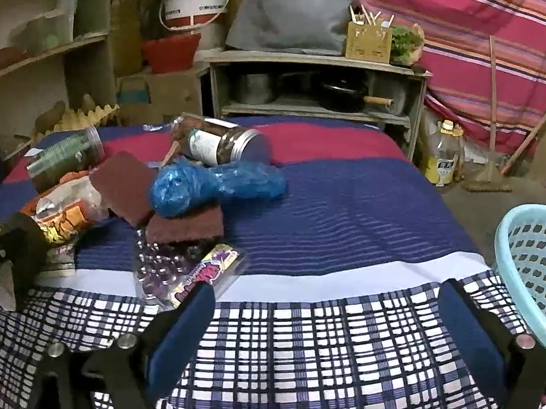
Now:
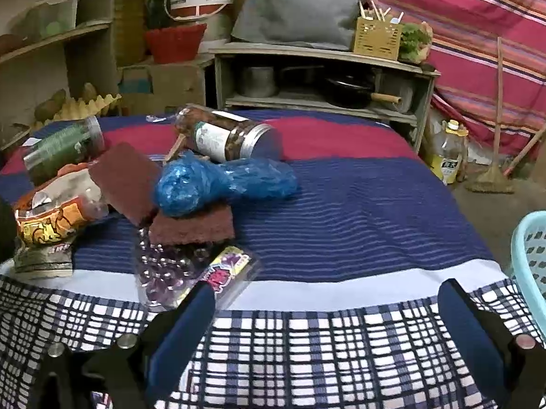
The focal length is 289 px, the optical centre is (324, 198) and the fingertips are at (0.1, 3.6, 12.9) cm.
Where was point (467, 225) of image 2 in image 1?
[452, 220]
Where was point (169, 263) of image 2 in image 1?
[164, 260]
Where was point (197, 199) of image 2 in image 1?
[188, 200]
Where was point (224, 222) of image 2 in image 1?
[215, 221]
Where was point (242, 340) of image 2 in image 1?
[230, 328]
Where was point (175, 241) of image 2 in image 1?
[169, 240]
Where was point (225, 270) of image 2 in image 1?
[215, 265]
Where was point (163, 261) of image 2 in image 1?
[159, 258]
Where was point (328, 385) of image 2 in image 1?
[308, 370]
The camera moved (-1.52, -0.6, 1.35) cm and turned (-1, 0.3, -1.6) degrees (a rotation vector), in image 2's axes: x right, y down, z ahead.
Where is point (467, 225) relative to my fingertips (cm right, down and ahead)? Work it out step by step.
In image 1: (452, 220)
Lens distortion: too large to triangulate
Estimated depth ≈ 26.4 cm
Right of the camera ≈ 14.3 cm
Down from the camera ≈ 2.7 cm
From the fingertips = (right, down, depth) - fingertips = (14.3, 2.7, 26.4) - (0.1, 3.6, 12.9) = (14.2, -0.9, 13.5) cm
Between the fingers? no
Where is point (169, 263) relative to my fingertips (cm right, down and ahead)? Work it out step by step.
In image 1: (164, 260)
Lens distortion: large, but it mostly cancels out here
With the camera's turn undone = (164, 260) rotated by (1, -0.3, 1.6) degrees = (161, 250)
Parallax in y = 250 - 263 = -13 px
Pixels from centre = 250 - 198 = 52 px
Depth = (focal length * move down - pixels from centre * move ahead) / parallax = (289 * (-0.6) - 52 * 1.35) / (-13) = (-173.4 - 70.2) / (-13) = -243.6 / (-13) = 18.7 cm
Right of the camera ≈ -11.4 cm
Down from the camera ≈ 4.8 cm
From the fingertips = (right, down, depth) - fingertips = (-11.4, 4.8, 18.7) - (0.1, 3.6, 12.9) = (-11.5, 1.2, 5.8) cm
Between the fingers? no
